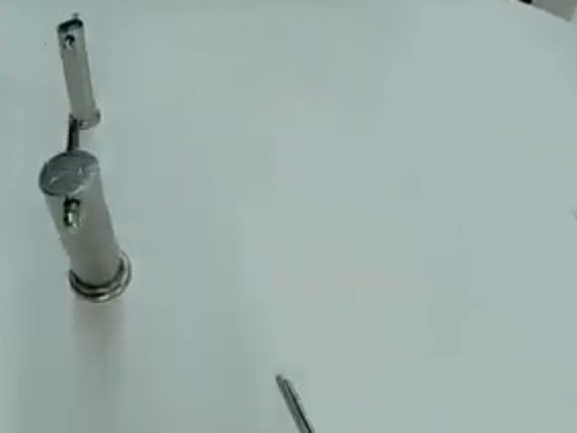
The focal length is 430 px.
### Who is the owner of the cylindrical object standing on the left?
The photo cannot show that.

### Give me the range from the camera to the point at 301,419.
About 14.8 cm.

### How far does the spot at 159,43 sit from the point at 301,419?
About 26.1 cm.

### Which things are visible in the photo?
A metallic cylindrical fixture with a thinner upper part, a thin metal rod, and a pale surface.

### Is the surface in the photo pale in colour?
Yes, it is.

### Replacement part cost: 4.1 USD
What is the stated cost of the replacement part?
4.1 USD

